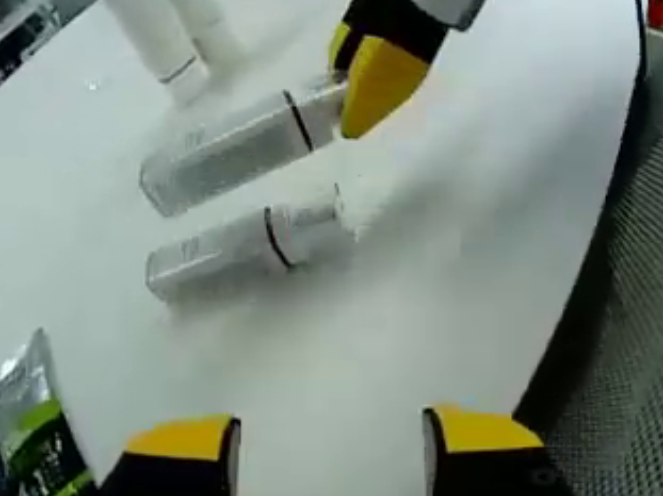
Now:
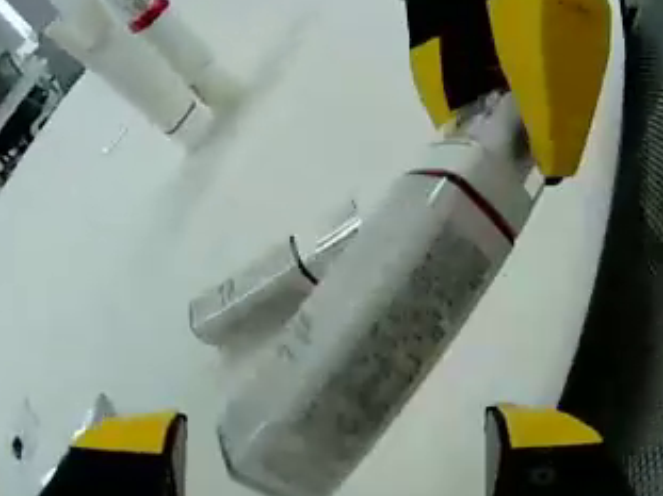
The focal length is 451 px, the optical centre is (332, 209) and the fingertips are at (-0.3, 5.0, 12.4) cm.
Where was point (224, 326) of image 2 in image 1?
[180, 285]
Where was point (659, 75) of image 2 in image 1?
[655, 134]
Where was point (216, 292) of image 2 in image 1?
[178, 249]
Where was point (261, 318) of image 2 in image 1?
[219, 283]
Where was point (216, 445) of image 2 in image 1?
[150, 404]
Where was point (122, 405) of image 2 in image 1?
[59, 345]
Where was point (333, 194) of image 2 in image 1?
[318, 175]
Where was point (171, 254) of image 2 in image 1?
[139, 202]
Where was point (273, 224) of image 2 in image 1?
[251, 192]
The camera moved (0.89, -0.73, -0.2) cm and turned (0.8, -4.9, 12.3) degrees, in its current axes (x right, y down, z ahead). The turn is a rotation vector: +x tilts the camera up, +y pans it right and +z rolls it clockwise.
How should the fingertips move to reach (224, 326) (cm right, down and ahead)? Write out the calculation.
In image 1: (180, 285)
Lens distortion: too large to triangulate
Depth ≈ 24.9 cm
Right of the camera ≈ -6.2 cm
Down from the camera ≈ 6.8 cm
Offset = (right, down, depth) - fingertips = (-6.2, 6.8, 24.9) - (-0.3, 5.0, 12.4) = (-5.9, 1.8, 12.5) cm
Would closing now pinch that exact spot? no
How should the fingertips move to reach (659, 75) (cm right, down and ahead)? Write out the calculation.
In image 1: (655, 134)
Lens distortion: too large to triangulate
Depth ≈ 19.4 cm
Right of the camera ≈ 18.2 cm
Down from the camera ≈ -7.5 cm
Offset = (right, down, depth) - fingertips = (18.2, -7.5, 19.4) - (-0.3, 5.0, 12.4) = (18.5, -12.5, 7.0) cm
Would closing now pinch that exact spot? no
